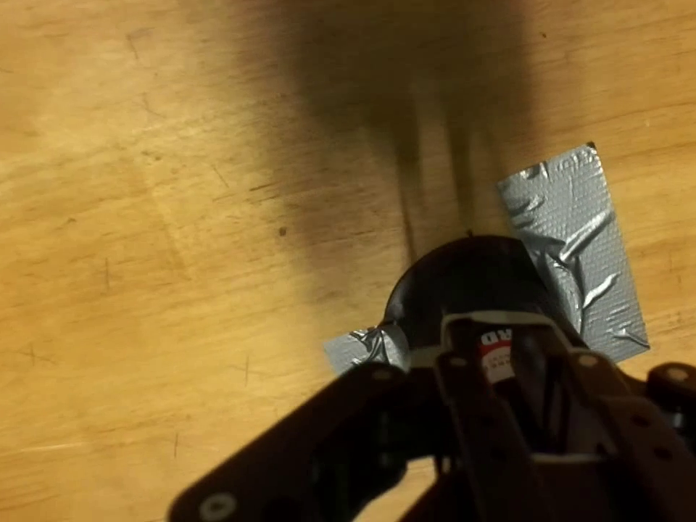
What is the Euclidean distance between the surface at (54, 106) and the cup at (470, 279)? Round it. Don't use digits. Twenty centimetres.
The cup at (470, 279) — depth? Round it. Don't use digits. Twenty-four centimetres.
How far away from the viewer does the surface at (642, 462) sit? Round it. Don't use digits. Eight centimetres.
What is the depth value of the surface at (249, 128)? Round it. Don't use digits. Twenty-five centimetres.
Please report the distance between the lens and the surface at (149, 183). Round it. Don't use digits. Twenty-six centimetres.
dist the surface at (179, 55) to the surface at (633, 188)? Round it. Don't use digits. Twenty-two centimetres.
